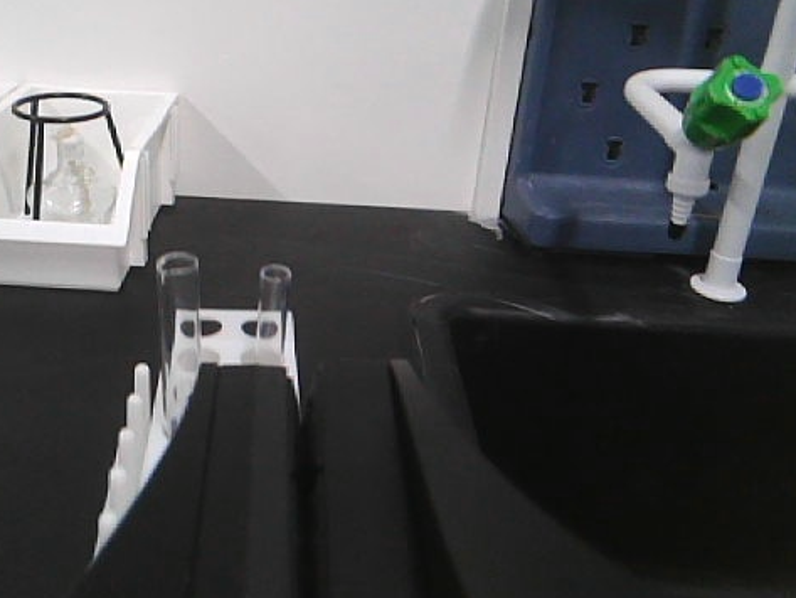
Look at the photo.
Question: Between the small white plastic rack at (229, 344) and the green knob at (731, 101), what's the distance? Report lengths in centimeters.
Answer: 30.5 centimeters

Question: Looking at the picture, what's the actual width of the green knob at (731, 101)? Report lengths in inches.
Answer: 1.4 inches

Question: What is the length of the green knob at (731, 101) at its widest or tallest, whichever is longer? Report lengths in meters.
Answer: 0.055 meters

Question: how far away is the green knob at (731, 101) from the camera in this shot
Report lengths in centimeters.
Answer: 46.5 centimeters

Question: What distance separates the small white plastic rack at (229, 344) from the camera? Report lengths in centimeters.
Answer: 44.2 centimeters

